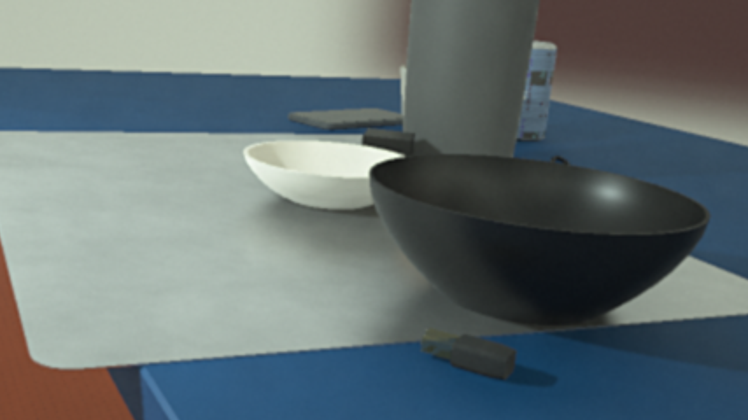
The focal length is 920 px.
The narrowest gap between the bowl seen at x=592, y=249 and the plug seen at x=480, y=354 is 34 millimetres.
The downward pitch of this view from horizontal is 14 deg.
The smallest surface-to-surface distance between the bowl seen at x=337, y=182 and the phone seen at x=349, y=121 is 260 millimetres.
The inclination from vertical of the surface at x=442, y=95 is 2 deg.
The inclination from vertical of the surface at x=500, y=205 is 36 deg.
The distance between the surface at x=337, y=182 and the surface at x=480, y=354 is 245 millimetres.
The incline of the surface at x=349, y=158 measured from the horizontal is 53 deg.
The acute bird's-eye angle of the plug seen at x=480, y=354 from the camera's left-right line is 27 deg.
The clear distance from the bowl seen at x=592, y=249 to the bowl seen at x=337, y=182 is 66 millimetres.
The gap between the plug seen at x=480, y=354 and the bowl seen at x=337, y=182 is 214 millimetres.
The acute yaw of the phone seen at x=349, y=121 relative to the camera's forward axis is 42 deg.
